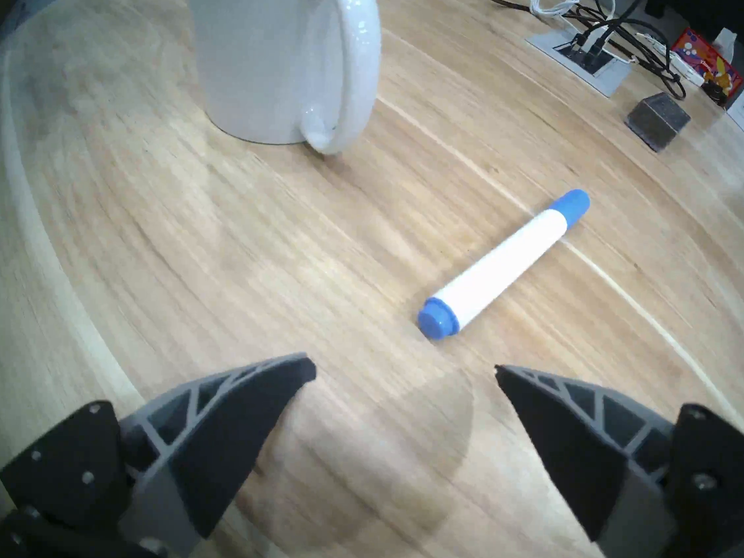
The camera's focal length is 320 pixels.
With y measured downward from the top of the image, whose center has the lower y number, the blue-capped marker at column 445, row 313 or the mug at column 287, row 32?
the mug
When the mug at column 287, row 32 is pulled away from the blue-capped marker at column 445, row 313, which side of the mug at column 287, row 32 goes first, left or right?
left
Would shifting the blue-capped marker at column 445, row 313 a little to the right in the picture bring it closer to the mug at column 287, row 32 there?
no
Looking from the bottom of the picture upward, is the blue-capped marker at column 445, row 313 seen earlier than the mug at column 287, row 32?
yes
